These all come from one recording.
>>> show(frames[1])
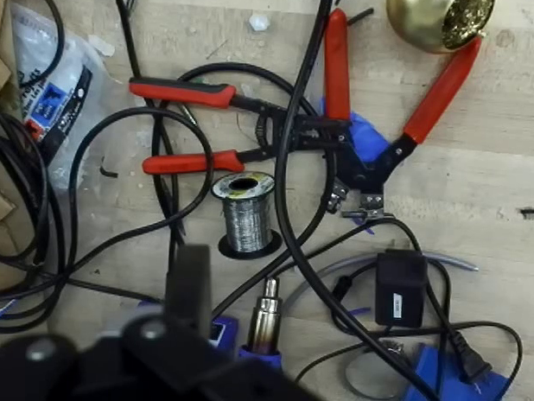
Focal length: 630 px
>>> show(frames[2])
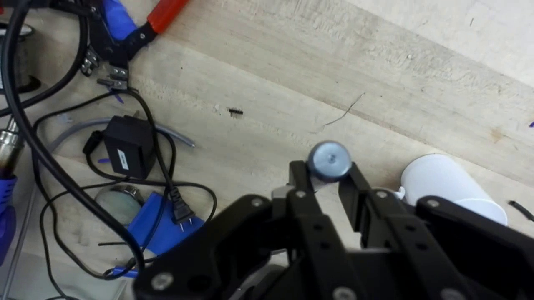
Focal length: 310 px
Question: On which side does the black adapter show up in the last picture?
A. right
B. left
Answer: B

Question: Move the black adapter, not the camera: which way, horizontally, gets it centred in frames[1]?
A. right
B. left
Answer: B

